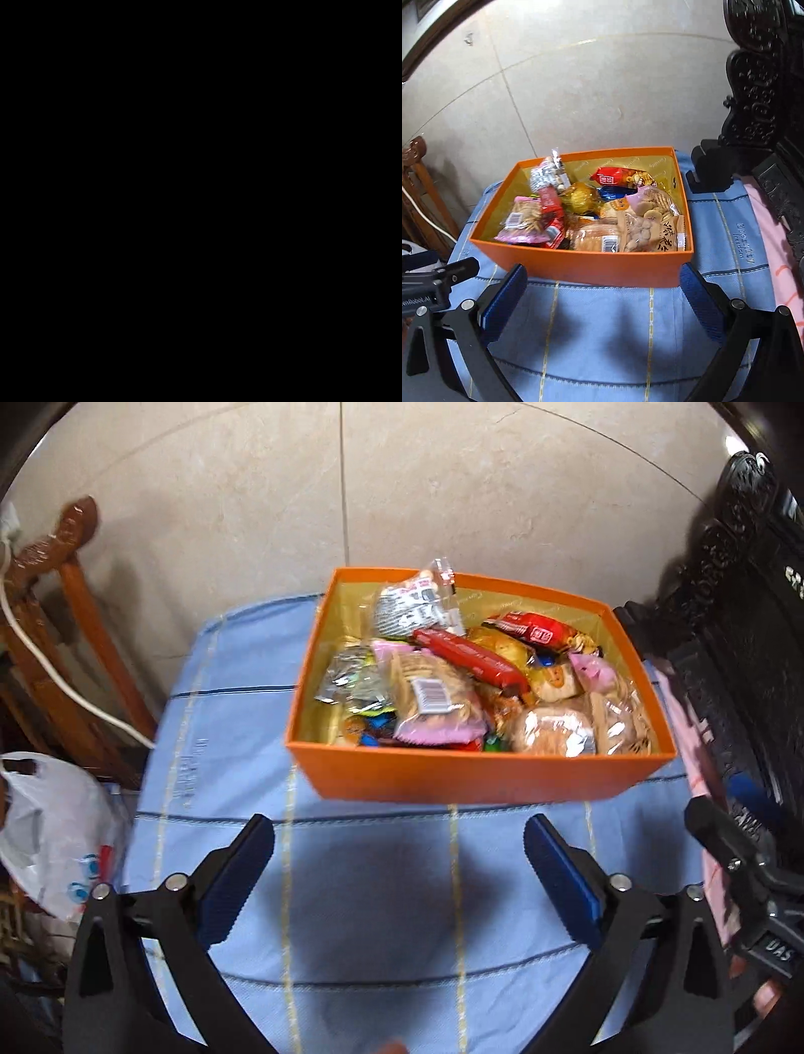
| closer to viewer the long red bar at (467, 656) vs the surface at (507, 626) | long red bar at (467, 656) |
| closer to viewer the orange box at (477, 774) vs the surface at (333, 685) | orange box at (477, 774) |
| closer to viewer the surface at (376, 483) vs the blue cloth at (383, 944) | blue cloth at (383, 944) |
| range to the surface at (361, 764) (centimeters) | 21.2 |
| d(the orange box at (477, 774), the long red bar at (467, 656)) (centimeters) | 9.2 |
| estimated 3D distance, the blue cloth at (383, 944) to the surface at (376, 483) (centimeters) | 46.7 |
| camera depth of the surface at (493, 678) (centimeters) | 21.8 |
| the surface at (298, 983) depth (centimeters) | 19.6 |
